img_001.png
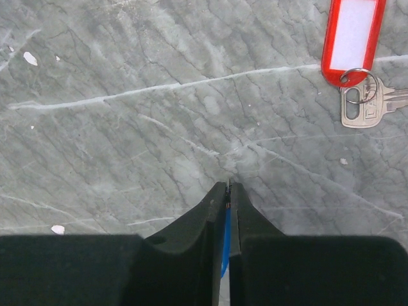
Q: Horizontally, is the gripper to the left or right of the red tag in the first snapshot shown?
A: Left.
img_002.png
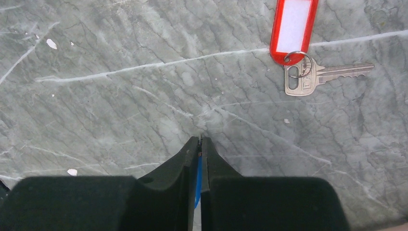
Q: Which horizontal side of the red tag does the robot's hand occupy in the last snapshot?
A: Left.
